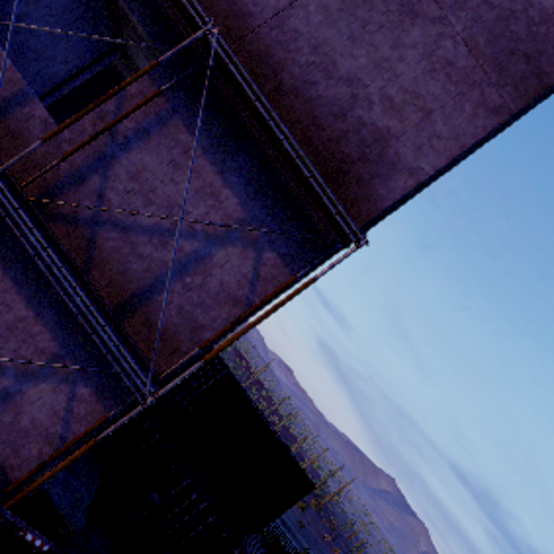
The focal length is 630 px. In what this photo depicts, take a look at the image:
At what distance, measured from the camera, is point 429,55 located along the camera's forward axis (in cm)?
1165

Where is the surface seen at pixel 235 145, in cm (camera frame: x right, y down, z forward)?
(-76, -236, 1108)

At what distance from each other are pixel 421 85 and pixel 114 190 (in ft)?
19.5

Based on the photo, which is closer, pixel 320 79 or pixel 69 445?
pixel 69 445

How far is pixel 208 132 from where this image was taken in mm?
11000

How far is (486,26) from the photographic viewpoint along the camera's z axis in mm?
11821

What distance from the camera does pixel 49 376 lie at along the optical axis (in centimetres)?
1062

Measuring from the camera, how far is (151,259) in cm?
1087

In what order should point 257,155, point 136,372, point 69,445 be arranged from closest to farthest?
1. point 136,372
2. point 69,445
3. point 257,155

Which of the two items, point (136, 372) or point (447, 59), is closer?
point (136, 372)

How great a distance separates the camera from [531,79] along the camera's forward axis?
1197cm

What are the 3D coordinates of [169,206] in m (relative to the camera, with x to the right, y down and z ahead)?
(-1.92, -1.26, 10.91)

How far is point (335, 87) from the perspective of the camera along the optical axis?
11371 mm

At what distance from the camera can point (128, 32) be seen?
1510 cm

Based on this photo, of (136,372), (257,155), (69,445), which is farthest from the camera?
(257,155)

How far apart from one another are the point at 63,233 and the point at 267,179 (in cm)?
370

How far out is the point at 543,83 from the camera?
12.0 meters

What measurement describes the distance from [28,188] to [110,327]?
3002 mm

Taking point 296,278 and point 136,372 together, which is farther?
point 296,278

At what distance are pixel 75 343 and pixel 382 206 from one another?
19.7ft

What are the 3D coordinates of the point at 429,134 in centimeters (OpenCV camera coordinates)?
(278, -266, 1166)

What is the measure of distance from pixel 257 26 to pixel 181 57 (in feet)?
4.91

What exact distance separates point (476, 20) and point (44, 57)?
10666mm
